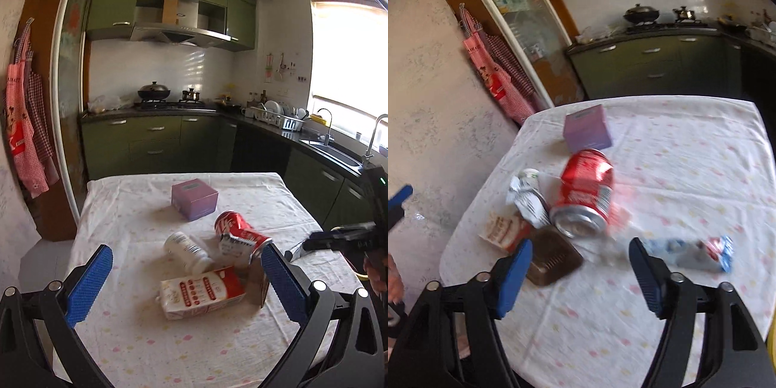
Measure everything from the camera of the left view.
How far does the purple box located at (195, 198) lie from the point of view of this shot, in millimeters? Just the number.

385

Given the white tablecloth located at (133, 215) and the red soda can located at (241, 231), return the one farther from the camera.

white tablecloth

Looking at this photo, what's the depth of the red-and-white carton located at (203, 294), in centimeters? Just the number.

22.3

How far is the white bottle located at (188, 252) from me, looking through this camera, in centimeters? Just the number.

27.3

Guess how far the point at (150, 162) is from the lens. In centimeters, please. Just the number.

162.9

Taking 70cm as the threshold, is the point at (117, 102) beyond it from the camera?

yes

